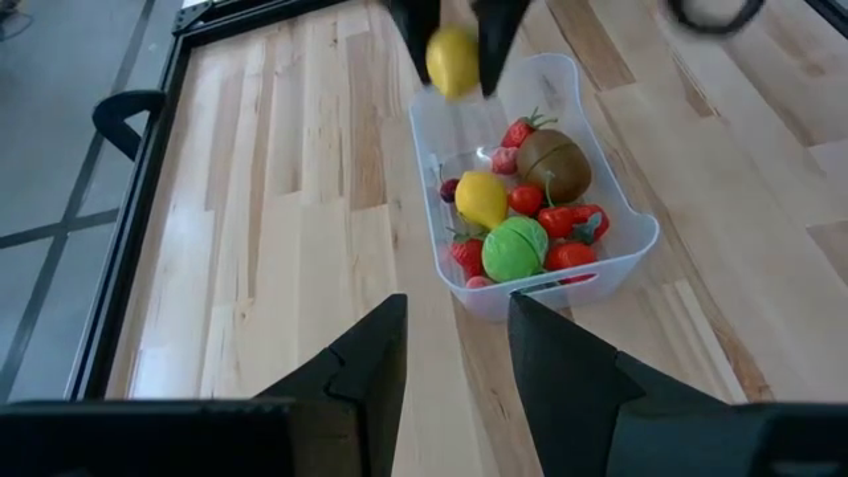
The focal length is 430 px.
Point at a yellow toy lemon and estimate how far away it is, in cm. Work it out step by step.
Position in the image: (452, 47)
Opposite edges: (427, 63), (477, 61)
Size in pixels = sqrt((477 - 427)^2 + (63 - 61)^2) = 50 px
True size ≈ 2.8 cm
Distance from the camera = focal length * true size / size in pixels = 430 * 2.8 / 50 = 24.1 cm
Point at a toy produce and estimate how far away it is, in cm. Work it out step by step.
Position in the image: (517, 240)
Opposite edges: (484, 249), (546, 249)
Size in pixels = 546 - 484 = 62 px
True size ≈ 4.4 cm
Distance from the camera = focal length * true size / size in pixels = 430 * 4.4 / 62 = 30.5 cm
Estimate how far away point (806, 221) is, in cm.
31.5
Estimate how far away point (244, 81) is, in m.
0.557
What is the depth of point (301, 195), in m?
0.437
